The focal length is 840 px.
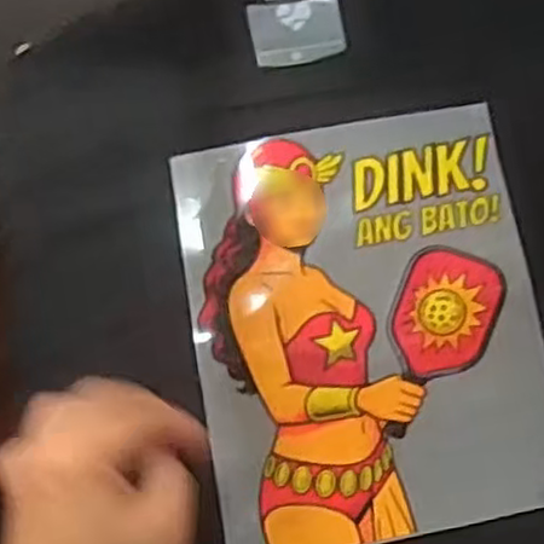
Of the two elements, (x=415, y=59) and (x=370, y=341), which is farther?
(x=415, y=59)

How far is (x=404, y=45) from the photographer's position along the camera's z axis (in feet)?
1.870

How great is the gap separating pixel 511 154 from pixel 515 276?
80mm

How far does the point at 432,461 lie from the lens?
1.488ft

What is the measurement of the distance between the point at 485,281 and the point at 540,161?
85mm

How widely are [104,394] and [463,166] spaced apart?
0.838ft

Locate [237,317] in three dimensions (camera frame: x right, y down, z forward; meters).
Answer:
(-0.019, 0.027, 0.494)

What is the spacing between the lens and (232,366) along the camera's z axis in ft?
1.592

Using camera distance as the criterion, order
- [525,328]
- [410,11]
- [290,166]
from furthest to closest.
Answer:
[410,11] → [290,166] → [525,328]

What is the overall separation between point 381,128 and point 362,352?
0.143 m

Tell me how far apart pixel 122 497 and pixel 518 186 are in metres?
0.295

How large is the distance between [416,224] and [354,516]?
0.178m

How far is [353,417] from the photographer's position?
0.467 metres

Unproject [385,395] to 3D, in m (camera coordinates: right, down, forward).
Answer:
(0.065, 0.071, 0.469)

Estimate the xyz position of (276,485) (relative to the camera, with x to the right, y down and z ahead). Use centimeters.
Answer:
(0.3, 11.9, 46.2)

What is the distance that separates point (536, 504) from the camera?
1.439 ft

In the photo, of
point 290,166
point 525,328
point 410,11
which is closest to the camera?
point 525,328

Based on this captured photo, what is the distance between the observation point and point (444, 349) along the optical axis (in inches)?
18.72

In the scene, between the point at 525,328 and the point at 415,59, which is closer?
the point at 525,328

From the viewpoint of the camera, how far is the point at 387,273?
0.495m

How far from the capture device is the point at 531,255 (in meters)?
0.486

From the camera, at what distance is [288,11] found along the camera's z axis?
58.4 cm
